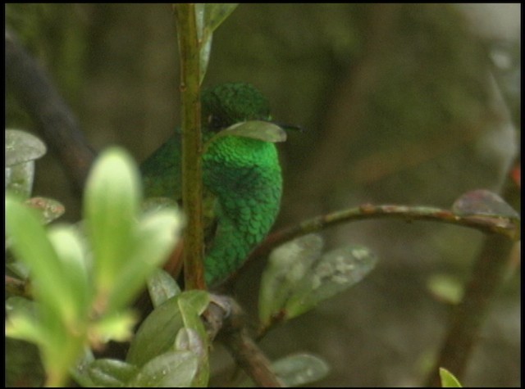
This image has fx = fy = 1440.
1. Which is closest to the camera between the spot at (x=76, y=270) and the thin brown branch at (x=190, y=146)?
A. the spot at (x=76, y=270) B. the thin brown branch at (x=190, y=146)
A
2. Which is closest to the camera between the spot at (x=189, y=334) and the spot at (x=122, y=265)?
A. the spot at (x=189, y=334) B. the spot at (x=122, y=265)
B
3. Estimate the camera's range to the spot at (x=129, y=190).
A. 709 mm B. 408 mm C. 235 mm D. 135 mm
C
4. Distance of the thin brown branch at (x=190, y=146) relative to the spot at (x=129, y=190)?
A. 90 mm B. 425 mm C. 42 mm D. 196 mm
A
